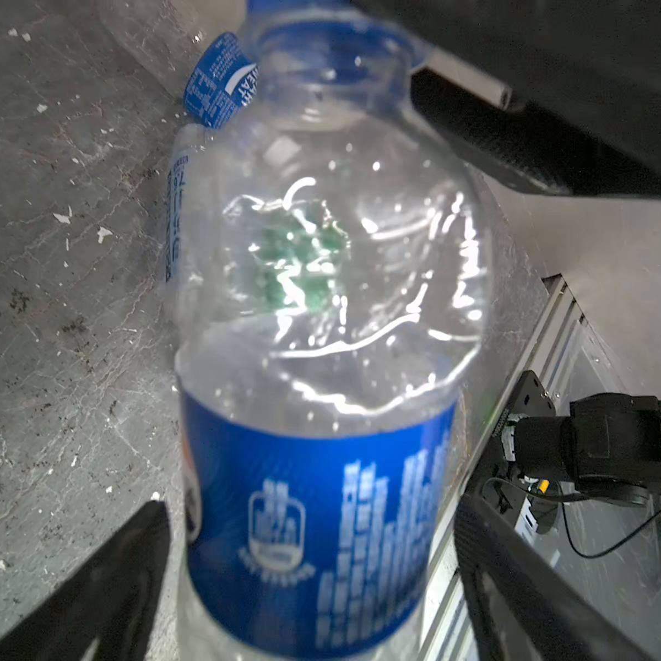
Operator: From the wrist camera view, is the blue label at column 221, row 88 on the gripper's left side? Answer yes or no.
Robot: yes
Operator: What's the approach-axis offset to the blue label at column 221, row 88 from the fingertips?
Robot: Along the tool axis, the blue label at column 221, row 88 sits beyond the tool tip by 251 millimetres.
